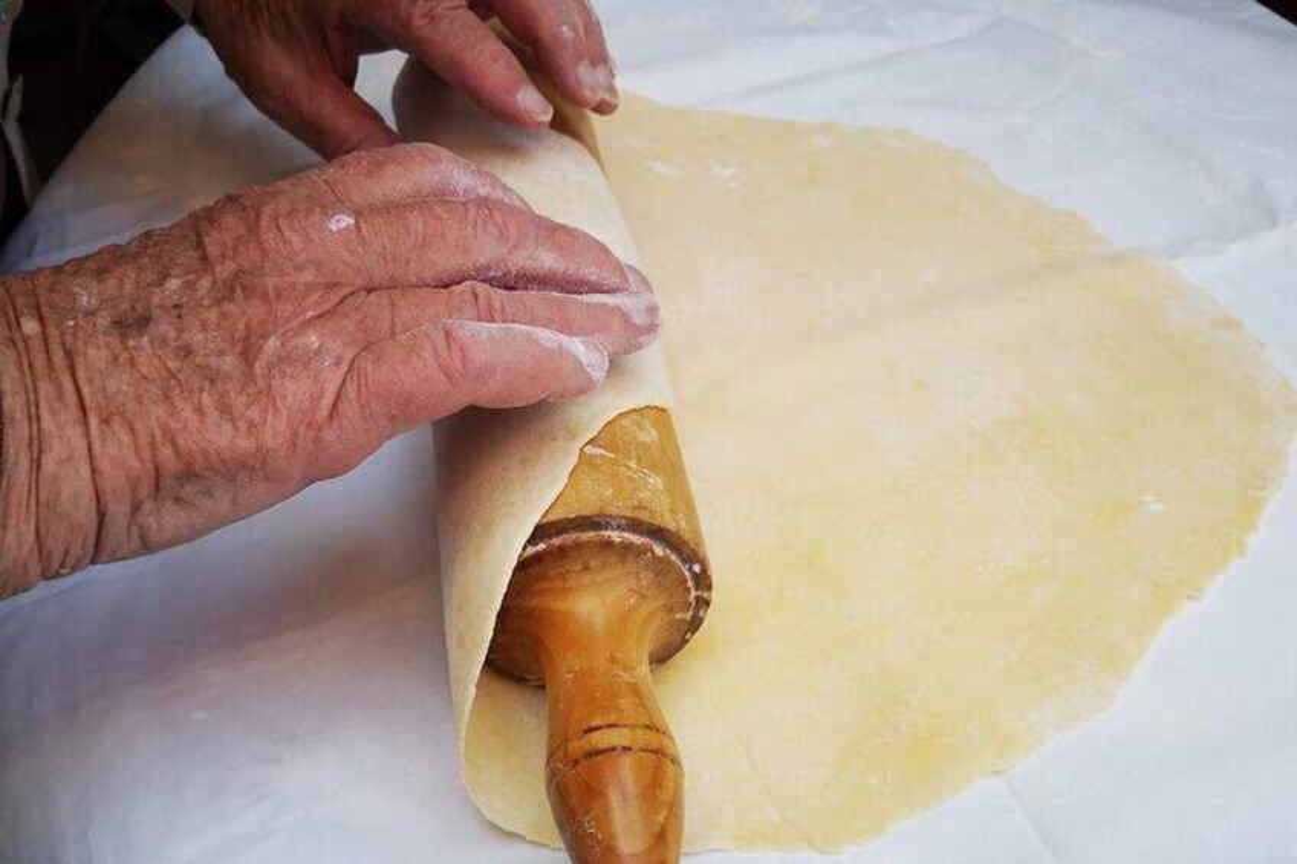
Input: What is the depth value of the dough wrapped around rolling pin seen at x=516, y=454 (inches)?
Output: 25
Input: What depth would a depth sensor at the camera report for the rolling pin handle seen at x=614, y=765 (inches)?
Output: 22
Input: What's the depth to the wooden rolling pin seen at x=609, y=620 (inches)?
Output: 24
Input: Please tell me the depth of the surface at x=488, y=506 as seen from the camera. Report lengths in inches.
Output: 25
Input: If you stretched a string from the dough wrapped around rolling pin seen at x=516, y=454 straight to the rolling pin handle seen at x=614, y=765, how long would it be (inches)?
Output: 5
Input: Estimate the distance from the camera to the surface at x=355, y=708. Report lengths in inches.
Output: 26
